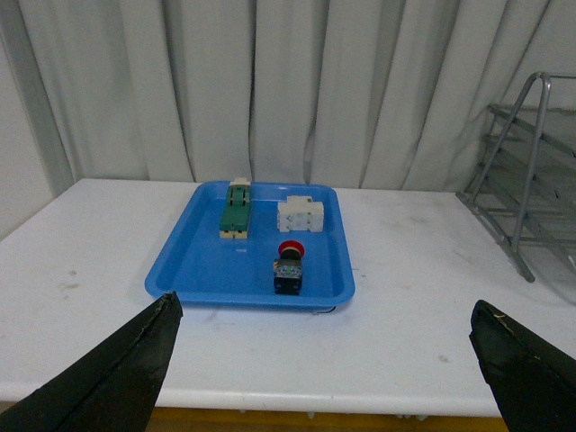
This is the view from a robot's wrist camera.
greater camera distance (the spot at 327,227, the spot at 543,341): The spot at 327,227
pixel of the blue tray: 193,261
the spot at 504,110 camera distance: 0.619 m
